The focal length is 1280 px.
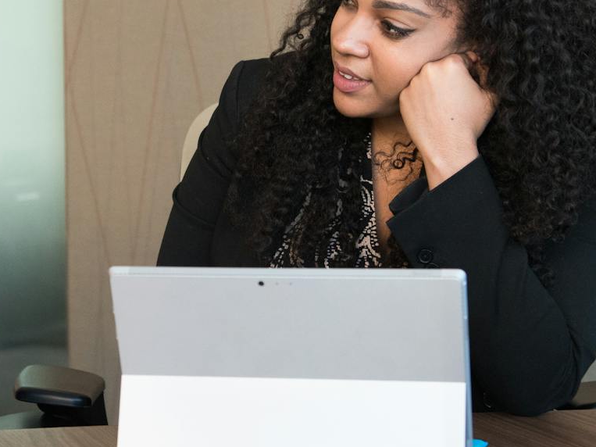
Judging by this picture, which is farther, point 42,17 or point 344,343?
point 42,17

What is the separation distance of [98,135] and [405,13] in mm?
1466

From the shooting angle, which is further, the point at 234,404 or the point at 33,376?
the point at 33,376

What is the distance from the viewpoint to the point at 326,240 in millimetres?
1882

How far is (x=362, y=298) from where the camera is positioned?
1.19 meters

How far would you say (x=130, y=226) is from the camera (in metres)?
3.08

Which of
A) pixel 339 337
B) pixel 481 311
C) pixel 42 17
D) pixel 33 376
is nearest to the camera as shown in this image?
pixel 339 337

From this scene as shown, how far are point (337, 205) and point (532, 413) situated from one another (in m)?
0.43

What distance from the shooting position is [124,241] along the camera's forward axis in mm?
3084

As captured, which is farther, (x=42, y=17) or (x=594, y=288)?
(x=42, y=17)

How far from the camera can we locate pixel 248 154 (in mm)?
1905

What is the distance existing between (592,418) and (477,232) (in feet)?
0.84

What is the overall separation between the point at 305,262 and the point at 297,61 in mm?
307

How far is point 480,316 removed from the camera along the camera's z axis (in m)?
1.61

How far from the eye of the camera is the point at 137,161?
3070 mm

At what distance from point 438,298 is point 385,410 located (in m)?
0.13

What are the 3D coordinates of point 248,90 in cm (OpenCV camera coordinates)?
(-8, -21, 203)

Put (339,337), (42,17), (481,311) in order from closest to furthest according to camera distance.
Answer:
(339,337), (481,311), (42,17)

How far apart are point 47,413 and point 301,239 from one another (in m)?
0.45

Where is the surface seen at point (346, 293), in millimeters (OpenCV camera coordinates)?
(43, 63, 1190)

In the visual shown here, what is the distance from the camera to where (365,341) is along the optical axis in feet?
3.97

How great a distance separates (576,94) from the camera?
1.83 meters

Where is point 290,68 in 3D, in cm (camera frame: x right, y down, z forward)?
(-1, -23, 193)
